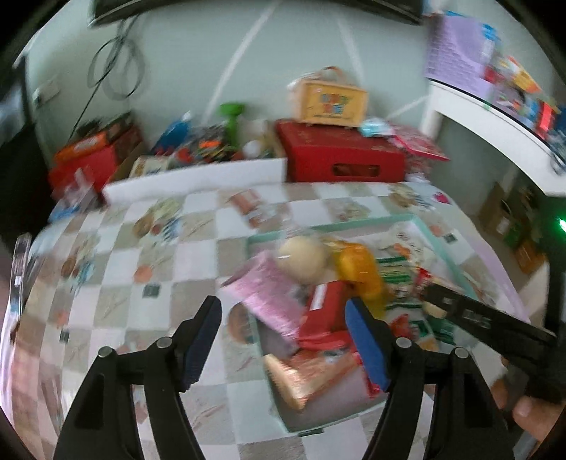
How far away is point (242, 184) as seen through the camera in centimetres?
43.1

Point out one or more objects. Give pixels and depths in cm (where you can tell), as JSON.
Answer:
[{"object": "pink packet", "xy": [265, 294], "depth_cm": 19.7}, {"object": "white shelf", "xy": [494, 116]}]

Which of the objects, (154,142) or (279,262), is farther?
(154,142)

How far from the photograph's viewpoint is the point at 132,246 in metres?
0.289

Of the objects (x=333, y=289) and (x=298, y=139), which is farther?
(x=298, y=139)

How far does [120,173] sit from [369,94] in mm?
811

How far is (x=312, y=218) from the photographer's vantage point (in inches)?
13.83

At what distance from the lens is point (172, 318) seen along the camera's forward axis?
222 millimetres

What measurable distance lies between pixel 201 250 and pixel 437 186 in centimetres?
120.6

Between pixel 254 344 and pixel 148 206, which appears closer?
pixel 254 344

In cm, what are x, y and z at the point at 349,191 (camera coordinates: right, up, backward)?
(13.2, 10.1, -40.8)

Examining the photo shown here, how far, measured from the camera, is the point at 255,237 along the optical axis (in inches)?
11.02

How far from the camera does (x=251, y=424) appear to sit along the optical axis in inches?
6.01

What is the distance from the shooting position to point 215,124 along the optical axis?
1.972 ft

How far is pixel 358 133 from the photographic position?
0.580 metres

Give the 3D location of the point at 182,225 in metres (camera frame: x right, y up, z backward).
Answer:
(-0.162, 0.029, -0.326)

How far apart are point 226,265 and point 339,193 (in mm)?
252

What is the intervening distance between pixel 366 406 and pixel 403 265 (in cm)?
18.0
